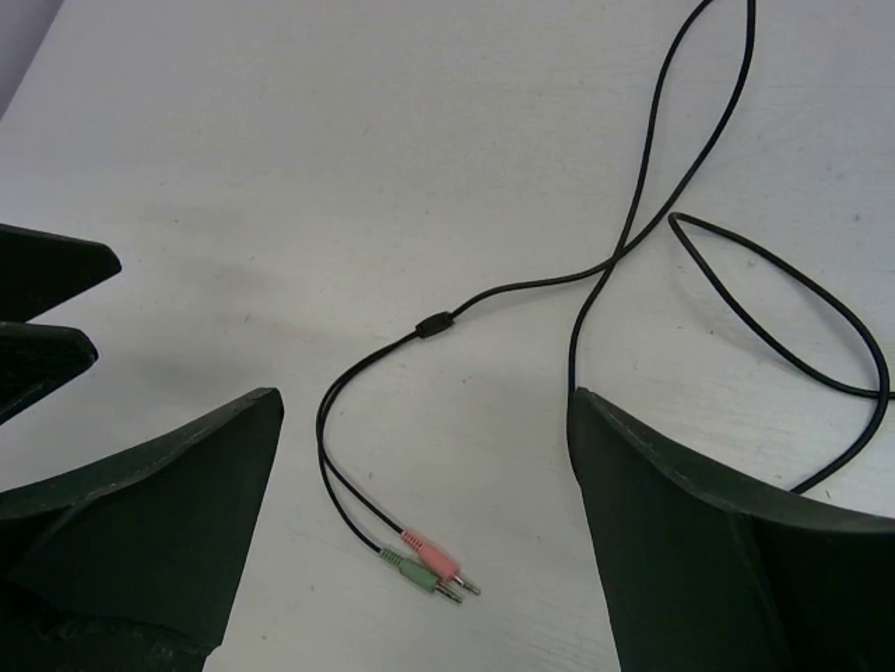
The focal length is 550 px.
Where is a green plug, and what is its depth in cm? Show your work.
Position in the image: (411, 570)
Opposite edges: (381, 549), (460, 602)
Size in pixels = √((460 - 381)² + (602 - 549)²) = 95 px
True size ≈ 4.8 cm
Distance = focal length × true size / size in pixels = 550 × 4.8 / 95 = 27.8 cm
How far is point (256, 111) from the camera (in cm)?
42.9
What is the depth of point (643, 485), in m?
0.100
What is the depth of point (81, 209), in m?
0.480
